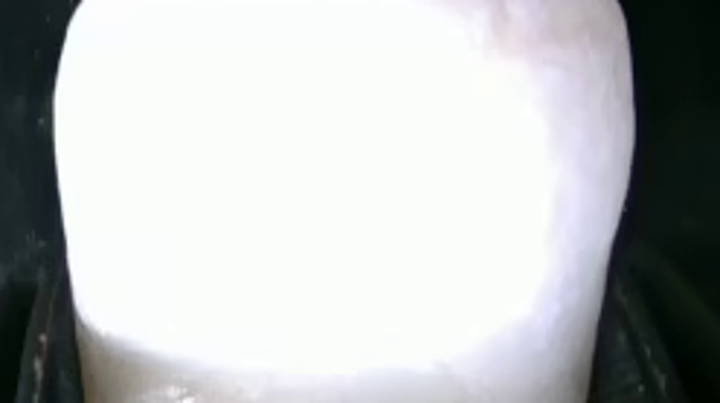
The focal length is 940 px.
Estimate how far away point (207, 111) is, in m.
0.095
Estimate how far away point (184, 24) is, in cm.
9.3
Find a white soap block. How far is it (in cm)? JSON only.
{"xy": [344, 94], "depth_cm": 9.4}
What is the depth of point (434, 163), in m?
0.097
